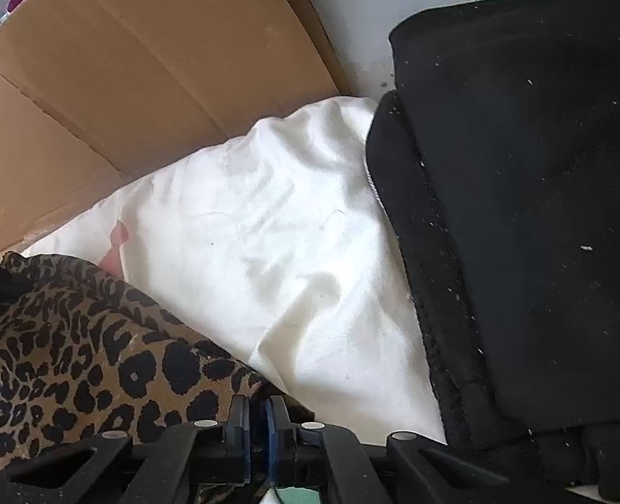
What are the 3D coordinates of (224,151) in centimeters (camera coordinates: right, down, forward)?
(-6.6, -8.1, 32.6)

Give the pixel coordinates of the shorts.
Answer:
(65,363)

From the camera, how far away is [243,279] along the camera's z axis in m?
0.244

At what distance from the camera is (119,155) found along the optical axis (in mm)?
387

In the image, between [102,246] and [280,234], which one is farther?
[102,246]

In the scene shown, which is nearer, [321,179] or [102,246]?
[321,179]

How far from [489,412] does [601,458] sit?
0.048 metres

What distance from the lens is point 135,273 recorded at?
28.8 centimetres

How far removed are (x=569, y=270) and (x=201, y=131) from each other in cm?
32.4

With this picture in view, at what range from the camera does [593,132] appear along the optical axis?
161 millimetres

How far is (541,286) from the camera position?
145 mm

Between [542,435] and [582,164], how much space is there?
114 millimetres

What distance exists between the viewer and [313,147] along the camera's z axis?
28.1cm

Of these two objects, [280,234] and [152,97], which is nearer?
[280,234]

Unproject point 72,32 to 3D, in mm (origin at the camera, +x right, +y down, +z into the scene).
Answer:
(-175, -179, 259)

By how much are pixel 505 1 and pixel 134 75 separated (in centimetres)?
30.0

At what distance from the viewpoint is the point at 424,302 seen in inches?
7.03

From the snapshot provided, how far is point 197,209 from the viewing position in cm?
30.1
